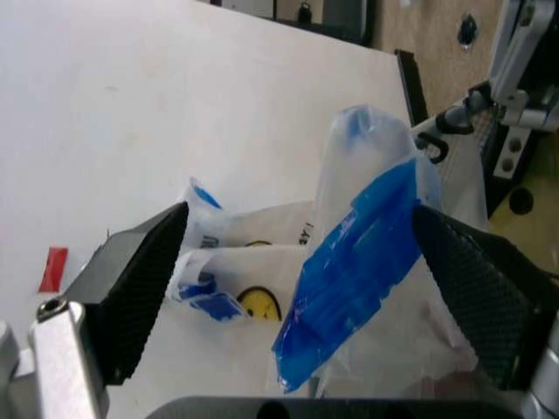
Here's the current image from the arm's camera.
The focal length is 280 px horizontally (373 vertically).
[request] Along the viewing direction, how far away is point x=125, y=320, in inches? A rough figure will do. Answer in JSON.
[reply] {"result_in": 3}
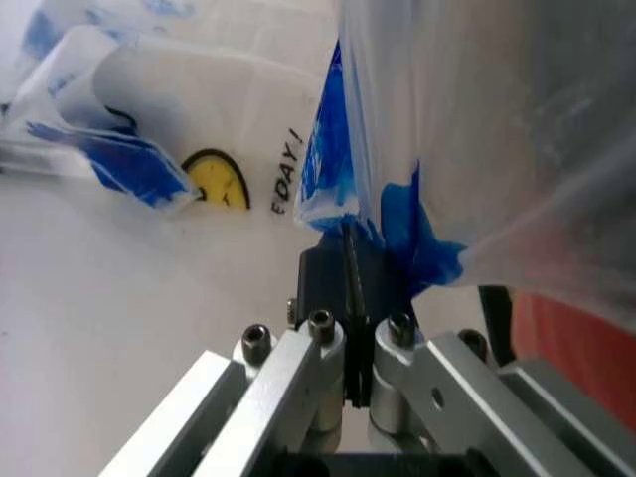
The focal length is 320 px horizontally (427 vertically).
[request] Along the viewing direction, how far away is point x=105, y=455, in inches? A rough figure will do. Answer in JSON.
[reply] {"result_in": 10}
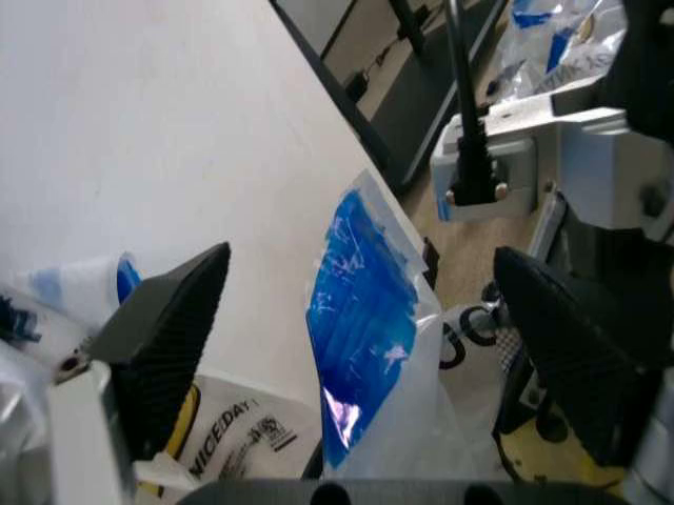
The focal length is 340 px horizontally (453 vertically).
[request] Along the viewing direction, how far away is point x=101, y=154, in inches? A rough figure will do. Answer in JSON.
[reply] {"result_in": 15}
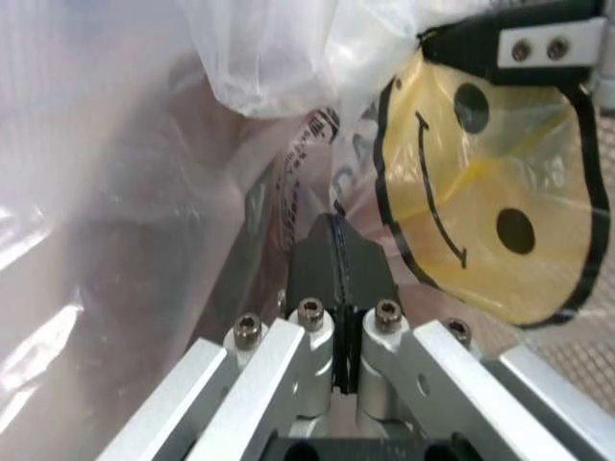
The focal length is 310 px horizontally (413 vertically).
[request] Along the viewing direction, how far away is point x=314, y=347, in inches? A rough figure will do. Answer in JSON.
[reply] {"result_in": 3}
